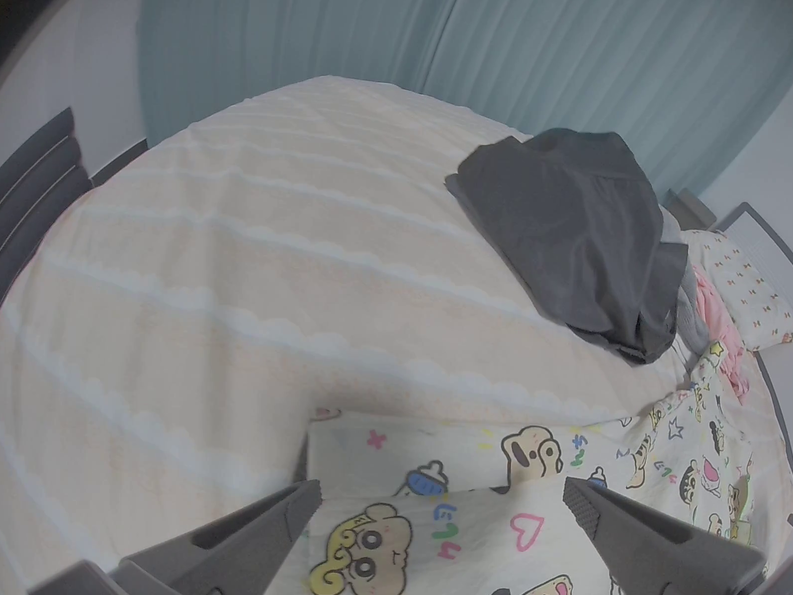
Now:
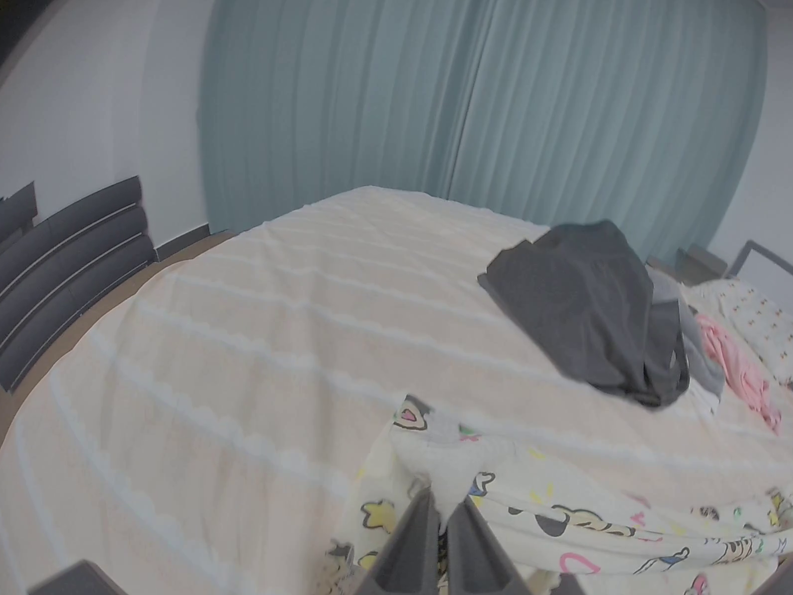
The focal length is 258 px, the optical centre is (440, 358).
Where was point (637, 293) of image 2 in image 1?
[644, 227]
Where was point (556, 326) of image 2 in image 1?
[539, 250]
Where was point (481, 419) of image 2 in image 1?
[432, 373]
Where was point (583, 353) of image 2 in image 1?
[570, 289]
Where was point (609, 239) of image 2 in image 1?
[616, 154]
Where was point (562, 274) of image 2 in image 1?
[554, 185]
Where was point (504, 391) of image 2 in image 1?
[465, 332]
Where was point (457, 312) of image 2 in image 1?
[412, 221]
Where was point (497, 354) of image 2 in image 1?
[460, 280]
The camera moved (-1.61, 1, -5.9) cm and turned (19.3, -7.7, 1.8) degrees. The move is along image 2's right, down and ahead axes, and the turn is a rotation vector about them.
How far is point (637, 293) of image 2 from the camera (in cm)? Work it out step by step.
Same point in image 1: (644, 227)
Lens distortion: too large to triangulate
Depth by eye ≈ 23.8 cm
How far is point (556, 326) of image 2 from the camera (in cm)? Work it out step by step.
Same point in image 1: (539, 250)
Lens distortion: too large to triangulate
Depth by eye ≈ 27.0 cm
